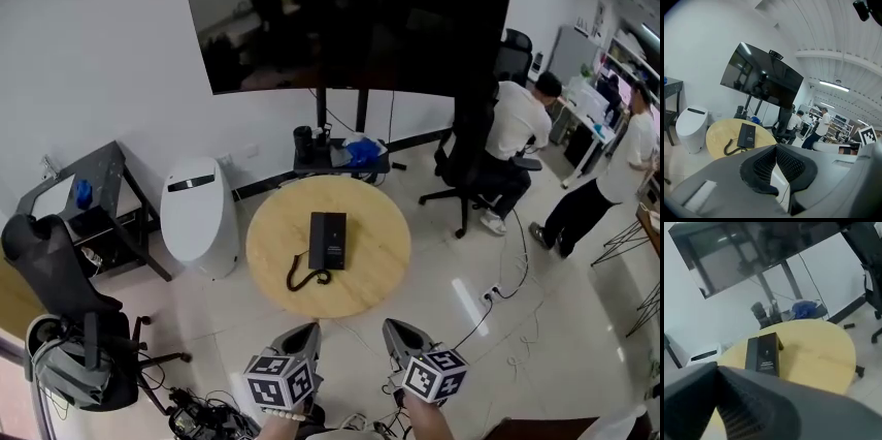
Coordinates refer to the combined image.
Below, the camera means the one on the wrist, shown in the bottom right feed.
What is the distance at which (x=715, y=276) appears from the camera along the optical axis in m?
0.93

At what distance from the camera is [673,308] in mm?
1189

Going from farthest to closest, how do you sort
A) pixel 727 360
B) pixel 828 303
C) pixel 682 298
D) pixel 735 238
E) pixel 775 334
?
pixel 828 303 → pixel 682 298 → pixel 735 238 → pixel 727 360 → pixel 775 334

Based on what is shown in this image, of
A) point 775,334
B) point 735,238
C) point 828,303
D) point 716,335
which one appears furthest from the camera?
point 828,303

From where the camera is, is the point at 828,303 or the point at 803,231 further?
the point at 828,303

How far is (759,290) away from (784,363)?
38.89 inches

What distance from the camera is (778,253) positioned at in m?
0.82

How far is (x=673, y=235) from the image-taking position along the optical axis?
0.76 metres

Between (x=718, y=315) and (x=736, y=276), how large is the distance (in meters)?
0.56

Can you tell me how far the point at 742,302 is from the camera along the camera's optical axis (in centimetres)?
136.5

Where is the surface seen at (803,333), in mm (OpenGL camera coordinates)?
(127, -11, -638)

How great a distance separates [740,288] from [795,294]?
54.1 cm

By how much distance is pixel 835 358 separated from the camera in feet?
1.49

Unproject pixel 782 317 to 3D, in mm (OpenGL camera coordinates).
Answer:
(62, 91, -1012)

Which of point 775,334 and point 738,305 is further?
point 738,305

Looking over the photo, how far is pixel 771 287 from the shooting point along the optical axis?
1.38 m

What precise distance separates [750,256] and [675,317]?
1.00 m

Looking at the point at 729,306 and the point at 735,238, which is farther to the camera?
the point at 729,306

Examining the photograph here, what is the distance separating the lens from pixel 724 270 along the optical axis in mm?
903

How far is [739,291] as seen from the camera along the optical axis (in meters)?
1.32

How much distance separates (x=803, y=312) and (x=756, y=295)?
0.60 m

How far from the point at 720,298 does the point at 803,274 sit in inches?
33.91

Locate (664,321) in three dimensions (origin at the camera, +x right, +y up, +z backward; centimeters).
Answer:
(-109.6, 4.8, -120.8)
